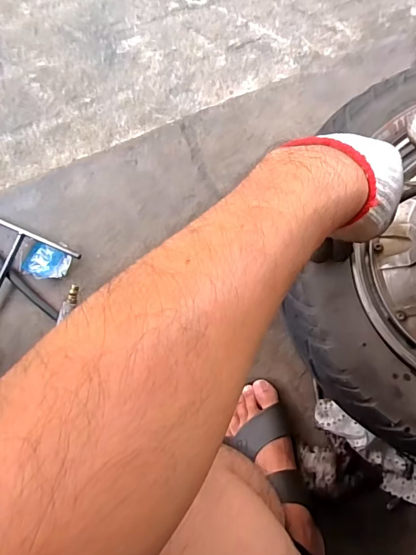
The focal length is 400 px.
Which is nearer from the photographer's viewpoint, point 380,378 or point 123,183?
point 380,378

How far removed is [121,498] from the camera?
113 millimetres

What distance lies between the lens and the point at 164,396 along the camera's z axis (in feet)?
0.421

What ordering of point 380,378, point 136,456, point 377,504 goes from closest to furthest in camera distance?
point 136,456
point 380,378
point 377,504

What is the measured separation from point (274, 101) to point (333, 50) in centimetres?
14.1

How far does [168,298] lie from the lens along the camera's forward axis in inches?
5.64

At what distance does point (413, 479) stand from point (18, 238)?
0.657 m

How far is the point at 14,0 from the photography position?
0.743 meters

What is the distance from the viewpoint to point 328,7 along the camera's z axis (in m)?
0.675

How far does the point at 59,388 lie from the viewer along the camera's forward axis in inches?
4.64

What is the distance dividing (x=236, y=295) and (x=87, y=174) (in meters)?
0.539

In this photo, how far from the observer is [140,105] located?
0.653 metres

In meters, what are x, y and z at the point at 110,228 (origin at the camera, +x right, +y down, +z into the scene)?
(-0.147, -0.074, 0.605)

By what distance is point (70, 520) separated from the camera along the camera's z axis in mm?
103

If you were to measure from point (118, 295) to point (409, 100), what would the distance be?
0.368m

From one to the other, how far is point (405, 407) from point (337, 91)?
49.5 cm

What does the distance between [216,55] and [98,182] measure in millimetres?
296

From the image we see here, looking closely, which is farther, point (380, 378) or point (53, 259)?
point (53, 259)

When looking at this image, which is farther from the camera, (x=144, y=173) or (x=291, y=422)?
(x=144, y=173)

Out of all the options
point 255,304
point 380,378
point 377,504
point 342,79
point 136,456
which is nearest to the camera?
point 136,456

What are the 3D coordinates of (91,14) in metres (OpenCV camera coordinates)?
(-0.208, -0.472, 0.719)

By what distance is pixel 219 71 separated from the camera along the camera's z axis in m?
0.658

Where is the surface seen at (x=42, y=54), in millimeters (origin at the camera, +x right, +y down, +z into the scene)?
(-290, -390, 701)
